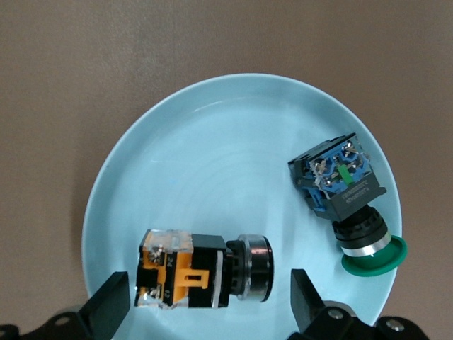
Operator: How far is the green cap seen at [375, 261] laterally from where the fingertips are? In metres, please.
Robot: Should be 0.096 metres to the right.
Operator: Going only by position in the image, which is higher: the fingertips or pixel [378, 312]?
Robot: The fingertips are higher in the image.
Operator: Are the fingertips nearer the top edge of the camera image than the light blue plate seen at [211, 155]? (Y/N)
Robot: N.
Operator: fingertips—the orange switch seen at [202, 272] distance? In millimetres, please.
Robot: My estimate: 38 millimetres.
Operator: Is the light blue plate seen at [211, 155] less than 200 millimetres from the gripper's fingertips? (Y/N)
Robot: Y
